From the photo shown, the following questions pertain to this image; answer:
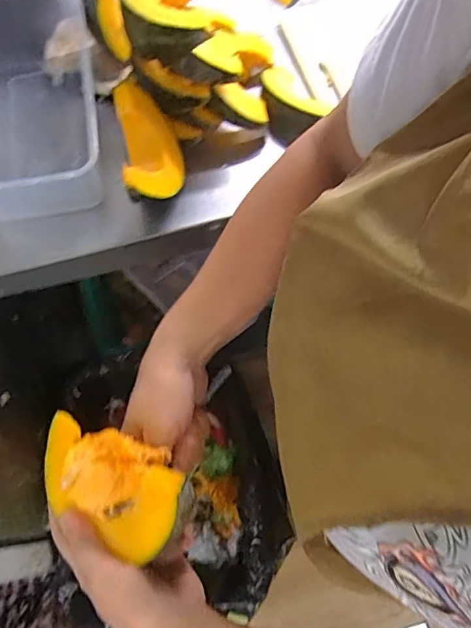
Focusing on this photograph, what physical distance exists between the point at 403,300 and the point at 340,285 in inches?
1.66

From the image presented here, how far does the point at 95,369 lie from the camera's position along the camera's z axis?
2.608 ft

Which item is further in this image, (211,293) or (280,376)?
(211,293)

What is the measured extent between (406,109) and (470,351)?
5.48 inches

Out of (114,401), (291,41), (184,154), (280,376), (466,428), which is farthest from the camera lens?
(114,401)

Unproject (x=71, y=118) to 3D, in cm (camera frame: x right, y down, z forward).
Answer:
(-19.7, -23.2, 59.7)

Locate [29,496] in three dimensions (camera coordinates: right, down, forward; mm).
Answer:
(-288, 256, 656)

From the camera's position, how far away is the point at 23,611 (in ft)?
3.590

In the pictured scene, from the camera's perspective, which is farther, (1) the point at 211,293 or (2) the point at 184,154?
(2) the point at 184,154

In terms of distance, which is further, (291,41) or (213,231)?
(291,41)

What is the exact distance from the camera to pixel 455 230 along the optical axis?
0.603 feet

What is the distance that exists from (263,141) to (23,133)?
0.926ft

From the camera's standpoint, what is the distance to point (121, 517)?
0.309m

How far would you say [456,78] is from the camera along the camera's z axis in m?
0.225

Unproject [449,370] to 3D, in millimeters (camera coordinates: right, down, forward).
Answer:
(91, 25, 204)

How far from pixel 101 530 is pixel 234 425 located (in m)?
0.508

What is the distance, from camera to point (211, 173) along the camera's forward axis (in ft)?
1.874

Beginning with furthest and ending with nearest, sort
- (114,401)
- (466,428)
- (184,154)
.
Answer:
(114,401) > (184,154) > (466,428)

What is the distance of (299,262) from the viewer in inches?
11.75

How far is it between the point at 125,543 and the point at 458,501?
0.704 feet

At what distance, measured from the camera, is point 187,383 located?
0.363 m

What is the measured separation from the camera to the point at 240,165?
580mm

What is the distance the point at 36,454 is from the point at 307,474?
584 millimetres
